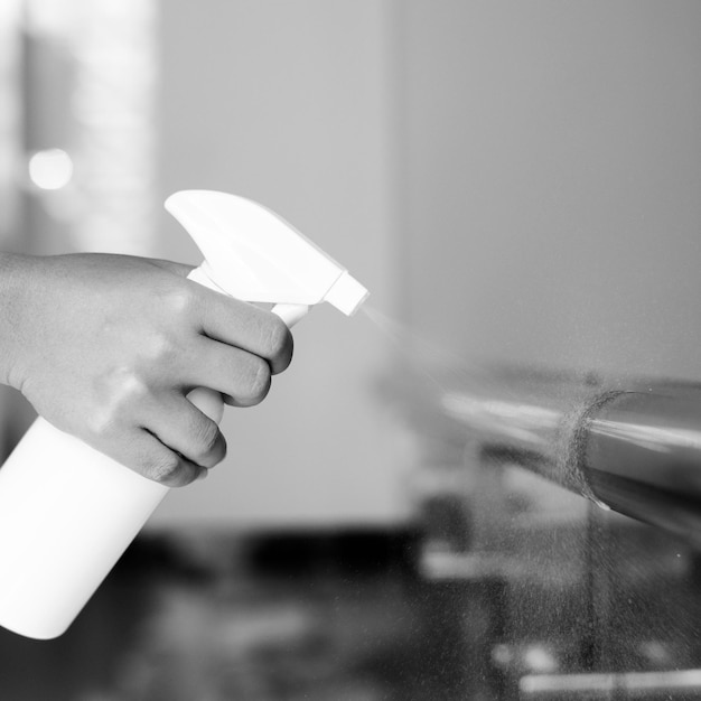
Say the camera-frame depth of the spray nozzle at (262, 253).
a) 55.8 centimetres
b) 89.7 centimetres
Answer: a
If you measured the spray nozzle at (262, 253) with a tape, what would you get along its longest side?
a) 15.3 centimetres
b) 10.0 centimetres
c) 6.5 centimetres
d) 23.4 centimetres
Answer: b
